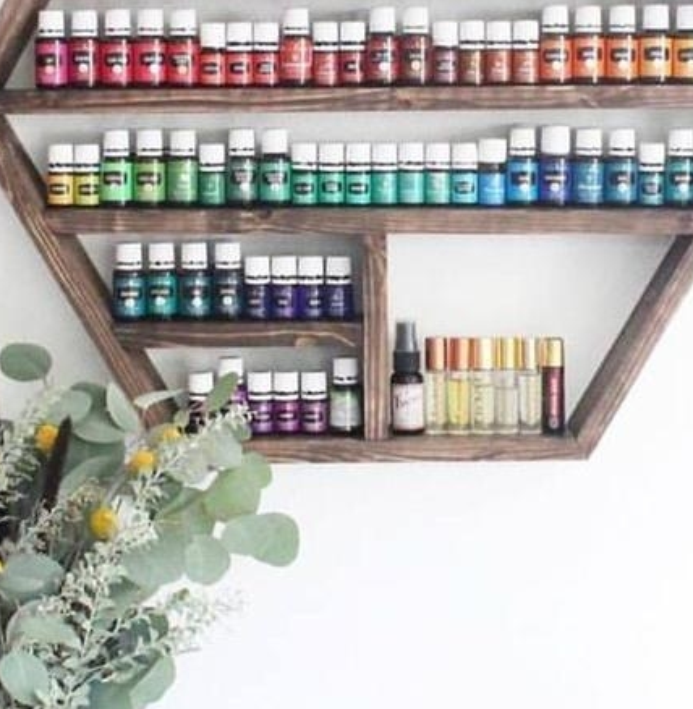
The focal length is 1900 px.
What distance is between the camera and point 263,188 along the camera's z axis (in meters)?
2.08

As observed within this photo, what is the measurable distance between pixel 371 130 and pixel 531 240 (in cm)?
22

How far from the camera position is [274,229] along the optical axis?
6.75 ft

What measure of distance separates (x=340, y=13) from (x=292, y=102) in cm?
14

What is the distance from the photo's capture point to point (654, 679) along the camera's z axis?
219cm

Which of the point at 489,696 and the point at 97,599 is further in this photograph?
the point at 489,696

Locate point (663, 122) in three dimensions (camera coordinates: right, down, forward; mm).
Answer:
(356, -261, 2127)

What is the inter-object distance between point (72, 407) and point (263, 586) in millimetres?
353

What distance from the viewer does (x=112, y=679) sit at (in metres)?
1.96

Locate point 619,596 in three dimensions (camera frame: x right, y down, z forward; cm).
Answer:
(31, 28, 218)

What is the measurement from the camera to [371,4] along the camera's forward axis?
6.95 ft

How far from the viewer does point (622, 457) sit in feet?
7.09

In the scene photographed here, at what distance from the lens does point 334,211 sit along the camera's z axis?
2.06m

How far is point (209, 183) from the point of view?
2.08 metres

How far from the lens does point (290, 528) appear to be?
6.34ft

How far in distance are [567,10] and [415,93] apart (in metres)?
0.20

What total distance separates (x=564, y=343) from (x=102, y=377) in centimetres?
52

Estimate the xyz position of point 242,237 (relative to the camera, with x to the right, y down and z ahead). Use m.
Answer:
(-0.12, -0.13, 2.14)

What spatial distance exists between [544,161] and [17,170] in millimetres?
575
